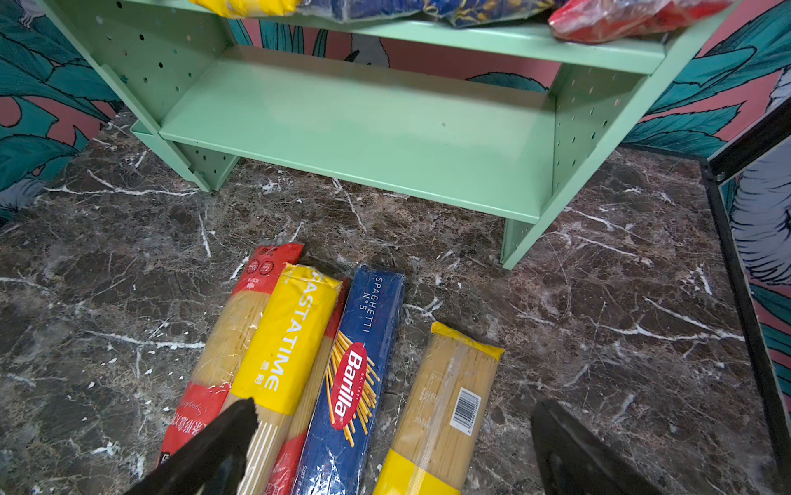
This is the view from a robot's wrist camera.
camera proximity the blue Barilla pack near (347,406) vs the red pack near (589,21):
red pack
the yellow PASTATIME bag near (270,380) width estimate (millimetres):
73
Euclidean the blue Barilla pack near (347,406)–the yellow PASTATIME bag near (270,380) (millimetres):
83
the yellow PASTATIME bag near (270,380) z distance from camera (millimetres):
284
